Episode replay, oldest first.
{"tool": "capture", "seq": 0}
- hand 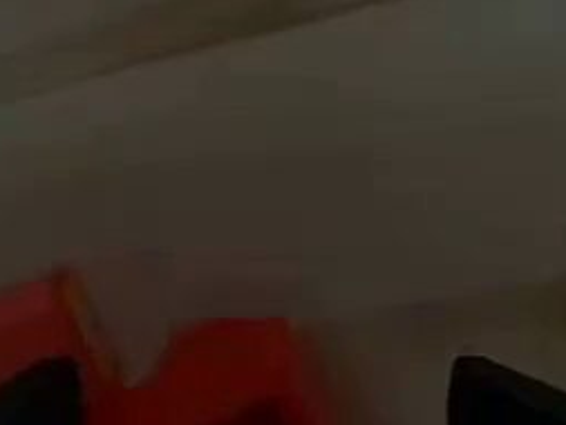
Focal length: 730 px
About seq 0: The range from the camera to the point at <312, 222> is 10.9 centimeters.
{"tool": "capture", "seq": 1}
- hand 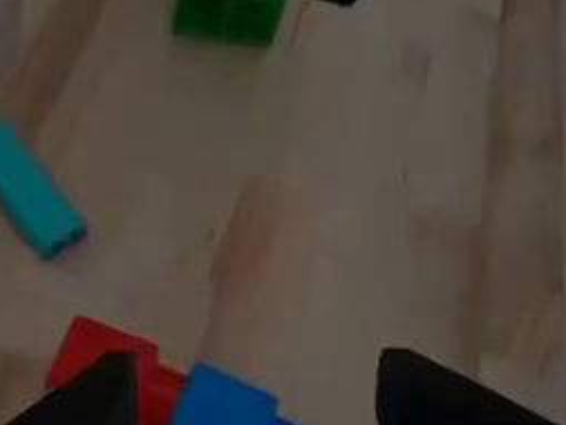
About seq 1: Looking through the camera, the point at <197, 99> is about 41.5 centimeters away.
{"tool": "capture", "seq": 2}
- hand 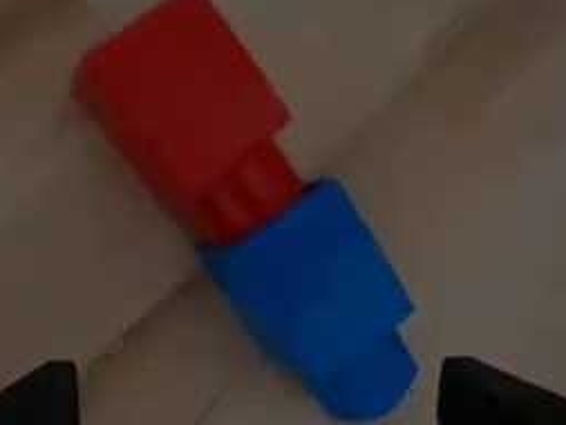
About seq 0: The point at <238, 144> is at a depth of 10.6 centimeters.
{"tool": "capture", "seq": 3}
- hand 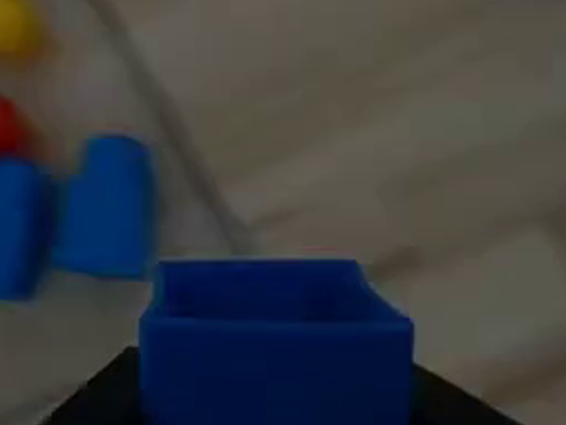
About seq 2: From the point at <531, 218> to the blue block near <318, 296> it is 8.9 centimeters.
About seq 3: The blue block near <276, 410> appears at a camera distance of 8.2 centimeters.
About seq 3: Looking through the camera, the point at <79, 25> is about 33.4 centimeters away.
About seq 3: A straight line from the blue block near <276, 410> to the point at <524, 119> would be 26.2 centimeters long.
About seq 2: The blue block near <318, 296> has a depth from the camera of 16.7 centimeters.
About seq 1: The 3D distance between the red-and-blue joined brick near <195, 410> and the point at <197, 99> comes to 19.6 centimeters.
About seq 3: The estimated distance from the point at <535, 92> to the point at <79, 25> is 20.3 centimeters.
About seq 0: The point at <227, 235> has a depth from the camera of 11.0 centimeters.
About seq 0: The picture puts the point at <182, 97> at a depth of 10.3 centimeters.
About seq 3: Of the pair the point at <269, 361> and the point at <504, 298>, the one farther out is the point at <504, 298>.
